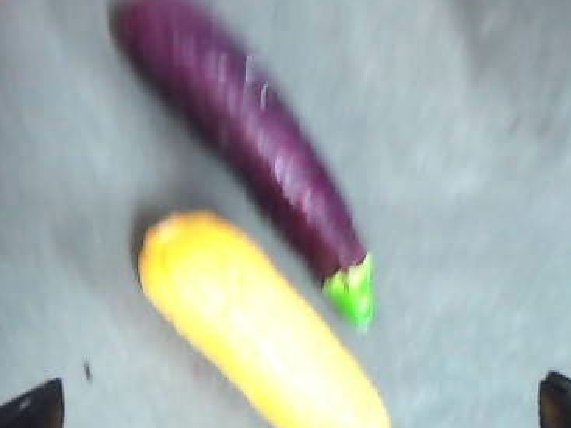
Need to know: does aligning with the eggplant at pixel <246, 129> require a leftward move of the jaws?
Yes
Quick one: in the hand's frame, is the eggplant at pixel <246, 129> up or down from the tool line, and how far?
Up by 2.0 cm
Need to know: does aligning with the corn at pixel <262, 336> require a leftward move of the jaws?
Yes
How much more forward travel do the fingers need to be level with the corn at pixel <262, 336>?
12.0 cm
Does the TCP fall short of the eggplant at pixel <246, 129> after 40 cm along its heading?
No
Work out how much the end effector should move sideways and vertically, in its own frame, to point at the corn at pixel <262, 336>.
Left by 1.6 cm, down by 4.8 cm
